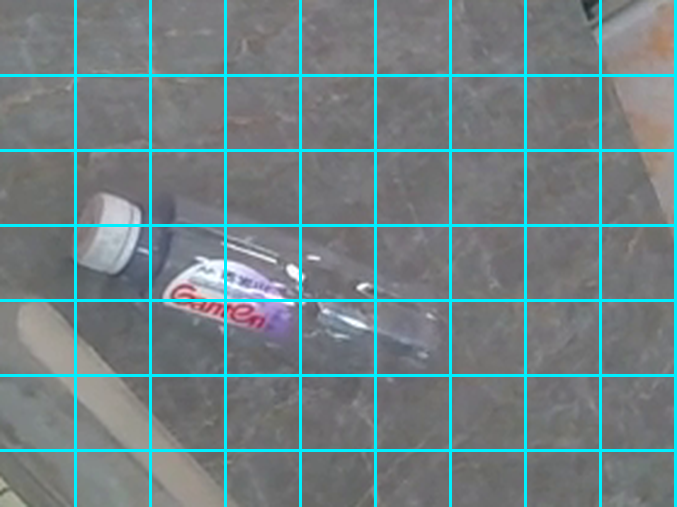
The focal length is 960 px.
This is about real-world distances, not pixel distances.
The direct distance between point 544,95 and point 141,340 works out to 394 millimetres.
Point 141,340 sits 433 millimetres from the camera.
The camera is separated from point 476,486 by 530 millimetres.
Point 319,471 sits 468 millimetres from the camera.
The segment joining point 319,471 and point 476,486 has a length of 107 millimetres.
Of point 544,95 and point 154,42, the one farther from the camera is point 544,95.
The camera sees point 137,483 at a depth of 342 millimetres.
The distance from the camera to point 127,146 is 462 millimetres.
